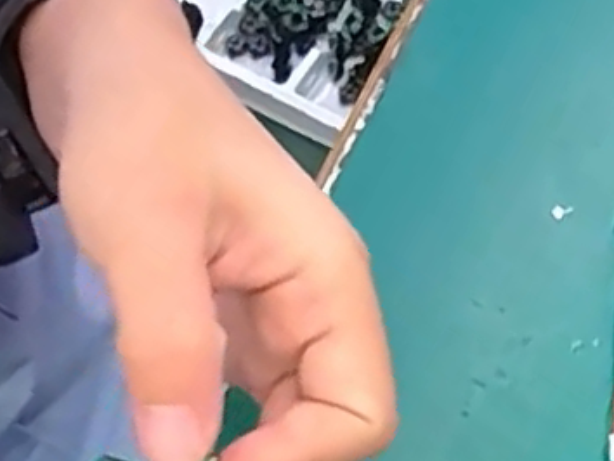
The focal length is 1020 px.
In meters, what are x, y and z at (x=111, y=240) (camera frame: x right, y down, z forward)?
(-0.038, 0.002, 0.200)

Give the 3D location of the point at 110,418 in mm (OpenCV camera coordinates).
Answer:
(-88, 84, 456)

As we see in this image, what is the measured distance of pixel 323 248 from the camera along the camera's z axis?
0.702ft

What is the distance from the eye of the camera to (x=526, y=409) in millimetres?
295

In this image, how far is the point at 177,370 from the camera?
0.631ft

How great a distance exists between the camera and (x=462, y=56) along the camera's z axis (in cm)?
81.1

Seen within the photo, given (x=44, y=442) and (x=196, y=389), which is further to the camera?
(x=44, y=442)

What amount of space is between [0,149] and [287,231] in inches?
4.77

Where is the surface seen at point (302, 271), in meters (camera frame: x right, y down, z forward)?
(-0.001, 0.008, 0.211)

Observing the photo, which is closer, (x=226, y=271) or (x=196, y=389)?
(x=196, y=389)

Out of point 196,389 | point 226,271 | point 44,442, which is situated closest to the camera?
point 196,389

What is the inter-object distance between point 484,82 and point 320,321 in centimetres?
62.6

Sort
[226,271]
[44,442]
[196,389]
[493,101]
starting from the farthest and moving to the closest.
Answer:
[493,101] → [44,442] → [226,271] → [196,389]

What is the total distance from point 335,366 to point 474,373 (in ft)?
0.335

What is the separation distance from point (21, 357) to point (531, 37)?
54.3 centimetres

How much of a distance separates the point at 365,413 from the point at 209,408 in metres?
0.032

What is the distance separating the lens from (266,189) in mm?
217

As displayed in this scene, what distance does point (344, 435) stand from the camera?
205 mm

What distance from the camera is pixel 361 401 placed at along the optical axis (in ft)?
0.677

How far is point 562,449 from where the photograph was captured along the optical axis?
0.290 meters

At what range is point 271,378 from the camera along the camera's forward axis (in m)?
0.226

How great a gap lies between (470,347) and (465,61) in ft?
1.771
